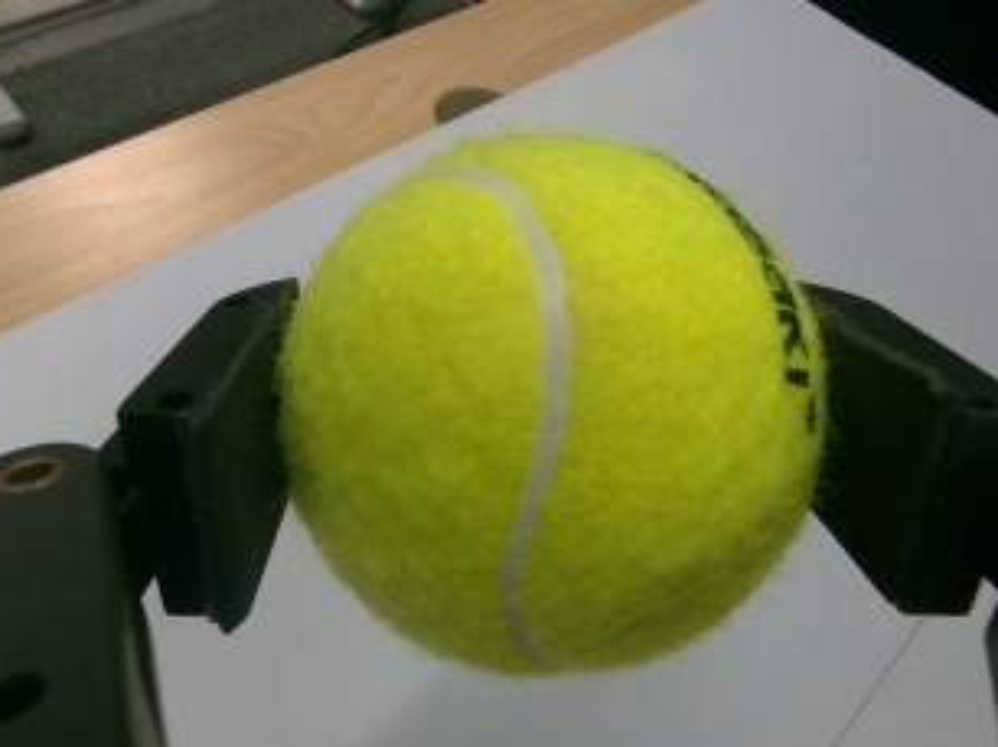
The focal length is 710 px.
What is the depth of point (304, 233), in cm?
31.0
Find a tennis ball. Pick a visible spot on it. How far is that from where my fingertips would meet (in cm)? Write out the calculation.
Where the fingertips would meet: pixel (523, 360), depth: about 10.8 cm
Tennis ball: pixel (552, 366), depth: about 7.4 cm
Ahead = object depth - fingertip depth = 7.4 - 10.8 = -3.4 cm
Right of the fingertips: about 0.2 cm
Down from the fingertips: about 0.2 cm
Total distance = sqrt(ahead^2 + right^2 + down^2) = sqrt((-3.4)^2 + 0.2^2 + 0.2^2) = 3.4 cm
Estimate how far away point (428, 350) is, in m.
0.077
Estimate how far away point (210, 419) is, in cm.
7.7
